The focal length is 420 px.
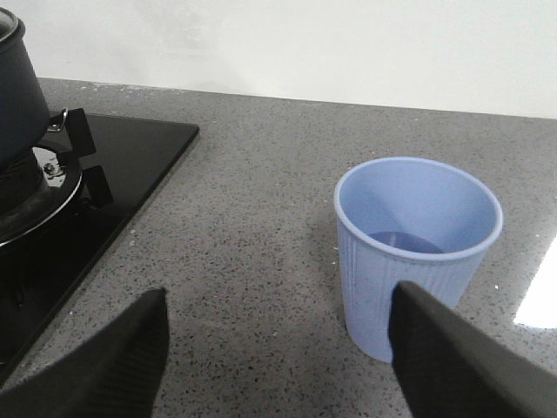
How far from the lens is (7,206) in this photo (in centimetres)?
35.6

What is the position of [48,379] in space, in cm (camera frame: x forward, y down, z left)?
(7.3, 3.0, 4.0)

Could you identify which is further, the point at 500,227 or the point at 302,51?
the point at 302,51

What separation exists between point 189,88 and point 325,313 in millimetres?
402

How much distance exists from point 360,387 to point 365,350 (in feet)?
0.073

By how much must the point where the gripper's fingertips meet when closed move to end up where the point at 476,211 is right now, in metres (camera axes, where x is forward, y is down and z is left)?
(0.110, -0.026, -0.102)

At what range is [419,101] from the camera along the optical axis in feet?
1.703

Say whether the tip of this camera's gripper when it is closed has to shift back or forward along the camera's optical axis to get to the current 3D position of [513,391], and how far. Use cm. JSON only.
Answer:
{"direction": "back", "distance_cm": 5.2}

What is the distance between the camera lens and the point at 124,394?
0.272 feet

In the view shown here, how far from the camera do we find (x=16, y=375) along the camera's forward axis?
26.2 cm

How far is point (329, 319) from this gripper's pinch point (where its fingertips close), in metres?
0.183

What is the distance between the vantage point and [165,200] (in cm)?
39.7

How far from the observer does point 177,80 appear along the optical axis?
1.906 ft

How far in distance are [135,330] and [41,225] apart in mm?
315

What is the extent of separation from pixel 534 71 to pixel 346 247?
38.0cm

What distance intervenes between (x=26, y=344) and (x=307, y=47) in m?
0.410

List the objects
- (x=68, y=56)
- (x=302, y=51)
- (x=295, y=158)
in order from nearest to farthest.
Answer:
(x=295, y=158) → (x=302, y=51) → (x=68, y=56)

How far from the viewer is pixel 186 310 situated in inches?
11.75

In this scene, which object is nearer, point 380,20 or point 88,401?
point 88,401

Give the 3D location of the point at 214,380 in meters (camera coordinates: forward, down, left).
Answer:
(0.258, 0.109, 0.040)

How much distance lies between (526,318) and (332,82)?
1.133ft

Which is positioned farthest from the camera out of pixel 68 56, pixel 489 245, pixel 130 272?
pixel 68 56

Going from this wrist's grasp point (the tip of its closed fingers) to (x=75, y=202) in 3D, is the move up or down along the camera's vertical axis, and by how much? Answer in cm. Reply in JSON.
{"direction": "up", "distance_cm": 3.0}

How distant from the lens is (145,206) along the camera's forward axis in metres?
0.391

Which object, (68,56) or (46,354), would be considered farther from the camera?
(68,56)

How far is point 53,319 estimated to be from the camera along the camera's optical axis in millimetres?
293

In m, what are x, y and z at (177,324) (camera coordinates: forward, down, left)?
(0.290, 0.084, 0.070)
